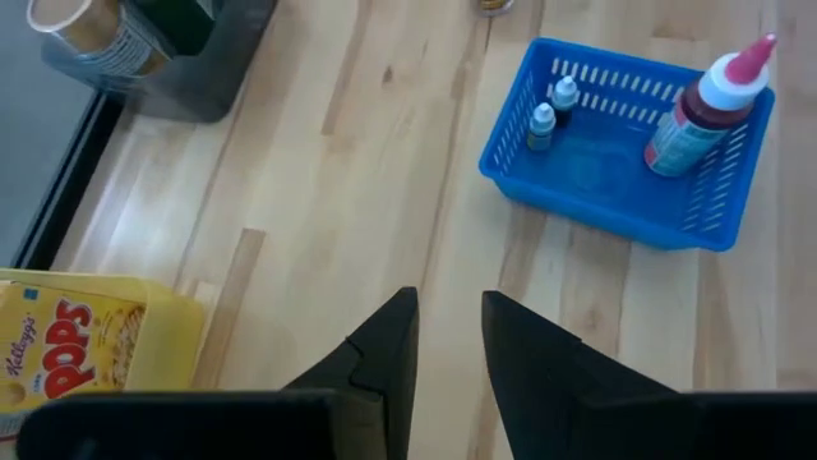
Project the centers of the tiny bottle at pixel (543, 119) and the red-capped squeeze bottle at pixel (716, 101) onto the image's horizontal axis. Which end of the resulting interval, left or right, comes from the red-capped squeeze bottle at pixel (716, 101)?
right

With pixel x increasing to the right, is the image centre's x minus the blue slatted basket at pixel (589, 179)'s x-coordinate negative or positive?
negative

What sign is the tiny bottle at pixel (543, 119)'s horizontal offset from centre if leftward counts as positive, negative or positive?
negative

